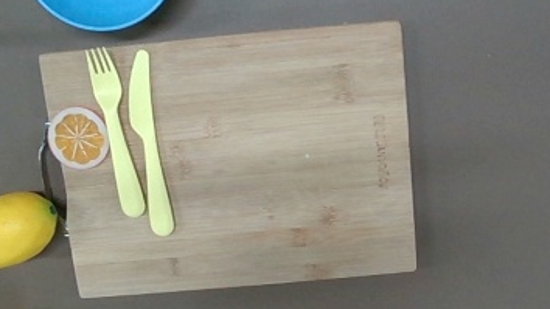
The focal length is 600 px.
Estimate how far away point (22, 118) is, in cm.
56.8
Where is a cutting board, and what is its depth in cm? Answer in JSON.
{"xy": [281, 124], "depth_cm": 55.7}
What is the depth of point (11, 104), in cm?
56.6
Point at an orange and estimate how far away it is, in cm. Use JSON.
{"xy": [78, 132], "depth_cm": 55.6}
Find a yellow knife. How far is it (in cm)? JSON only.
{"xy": [140, 89], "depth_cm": 55.0}
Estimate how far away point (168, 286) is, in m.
0.584
